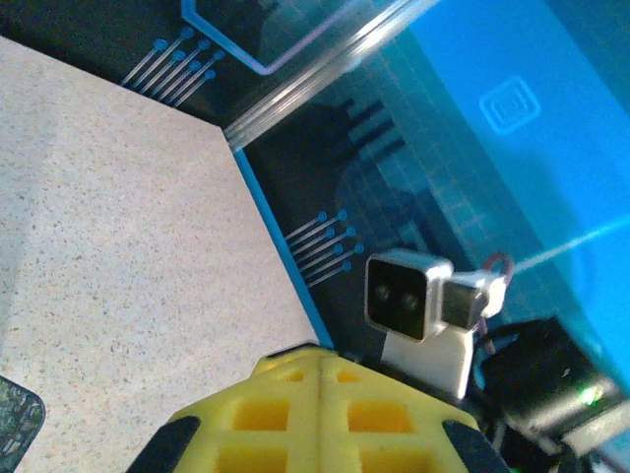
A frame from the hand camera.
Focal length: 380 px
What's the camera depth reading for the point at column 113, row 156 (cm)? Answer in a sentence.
I'd say 49.1 centimetres.
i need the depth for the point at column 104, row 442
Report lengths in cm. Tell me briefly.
Around 31.3 centimetres.
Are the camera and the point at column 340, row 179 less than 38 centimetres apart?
no
